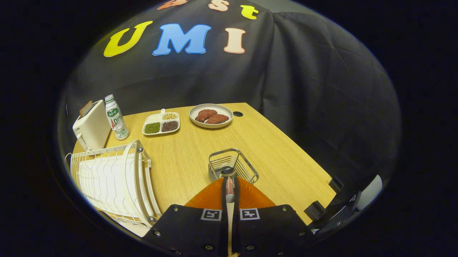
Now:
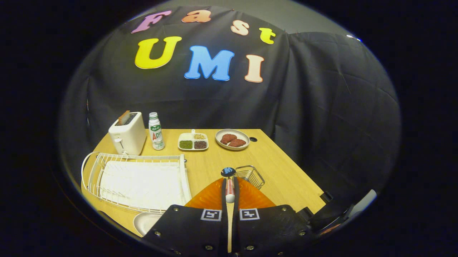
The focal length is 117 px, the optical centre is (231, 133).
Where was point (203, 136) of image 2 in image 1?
[175, 116]
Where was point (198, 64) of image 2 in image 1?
[168, 40]
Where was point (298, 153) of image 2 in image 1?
[292, 128]
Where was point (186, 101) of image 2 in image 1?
[156, 80]
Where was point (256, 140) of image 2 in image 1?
[241, 114]
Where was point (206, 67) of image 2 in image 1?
[177, 41]
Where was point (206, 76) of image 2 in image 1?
[177, 50]
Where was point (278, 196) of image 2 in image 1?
[278, 188]
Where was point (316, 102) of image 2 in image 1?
[308, 73]
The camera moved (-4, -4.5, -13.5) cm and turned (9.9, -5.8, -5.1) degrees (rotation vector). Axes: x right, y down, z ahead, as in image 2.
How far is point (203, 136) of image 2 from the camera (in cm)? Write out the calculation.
Match in image 1: (175, 116)
Lens distortion: too large to triangulate
Depth ≈ 63.5 cm
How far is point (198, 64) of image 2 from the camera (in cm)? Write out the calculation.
Match in image 1: (168, 40)
Lens distortion: too large to triangulate
Depth ≈ 65.0 cm
